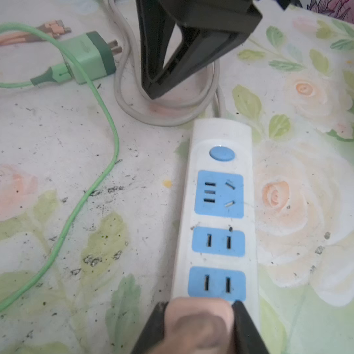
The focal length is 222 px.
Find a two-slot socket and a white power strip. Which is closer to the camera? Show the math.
Two-slot socket: pixel (216, 284), depth ≈ 12.5 cm
White power strip: pixel (220, 137), depth ≈ 18.5 cm
Compare the depths: 12.5 < 18.5
Closer: two-slot socket
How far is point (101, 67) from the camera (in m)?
0.238
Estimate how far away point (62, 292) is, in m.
0.147
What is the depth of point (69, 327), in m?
0.139
